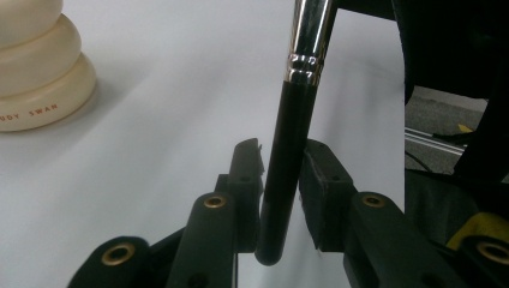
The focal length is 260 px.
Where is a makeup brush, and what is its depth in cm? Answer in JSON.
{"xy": [287, 162], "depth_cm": 9.4}
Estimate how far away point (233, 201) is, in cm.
7.1
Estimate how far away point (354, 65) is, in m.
0.317
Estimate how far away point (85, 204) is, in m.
0.171
